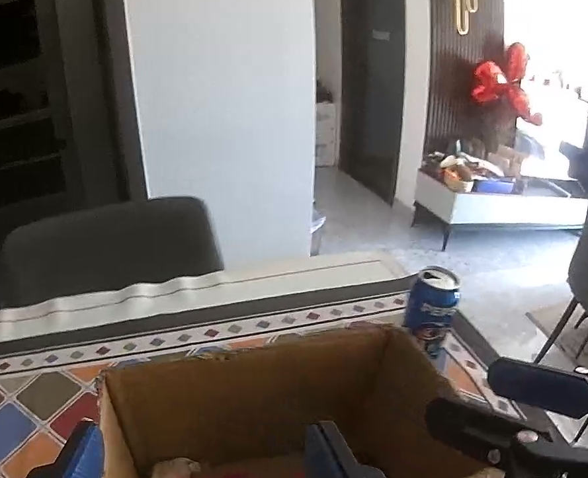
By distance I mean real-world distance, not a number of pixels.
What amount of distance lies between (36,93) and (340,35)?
8.226ft

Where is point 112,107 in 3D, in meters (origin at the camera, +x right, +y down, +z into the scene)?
(-0.546, -0.444, 1.161)

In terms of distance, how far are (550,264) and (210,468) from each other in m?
2.81

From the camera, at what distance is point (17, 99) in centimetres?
262.6

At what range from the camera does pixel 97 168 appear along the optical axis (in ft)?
4.51

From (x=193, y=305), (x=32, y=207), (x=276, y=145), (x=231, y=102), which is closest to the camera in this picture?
(x=193, y=305)

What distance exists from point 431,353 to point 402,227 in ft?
7.42

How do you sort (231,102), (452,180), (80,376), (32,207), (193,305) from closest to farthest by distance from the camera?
(80,376)
(193,305)
(231,102)
(452,180)
(32,207)

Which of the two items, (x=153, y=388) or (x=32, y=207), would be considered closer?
(x=153, y=388)

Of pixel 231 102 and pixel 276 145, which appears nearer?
pixel 231 102

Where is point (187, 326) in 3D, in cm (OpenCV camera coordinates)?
(-14.2, 11.7, 52.1)

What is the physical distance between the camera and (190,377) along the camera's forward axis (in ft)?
0.87

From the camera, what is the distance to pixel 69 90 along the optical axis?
123.1 centimetres

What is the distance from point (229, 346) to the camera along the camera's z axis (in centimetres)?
49.2

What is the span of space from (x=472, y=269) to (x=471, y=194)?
0.42m

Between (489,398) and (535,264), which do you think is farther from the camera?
(535,264)

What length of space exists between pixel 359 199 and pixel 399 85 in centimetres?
93.4

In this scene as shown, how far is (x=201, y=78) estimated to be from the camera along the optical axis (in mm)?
1197

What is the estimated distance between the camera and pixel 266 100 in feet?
4.30

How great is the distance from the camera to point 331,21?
3.24 meters

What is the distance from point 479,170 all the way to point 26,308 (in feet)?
7.85

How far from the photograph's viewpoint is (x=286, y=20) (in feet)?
3.98

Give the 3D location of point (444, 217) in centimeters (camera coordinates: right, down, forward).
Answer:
(90.9, -15.8, 234.0)
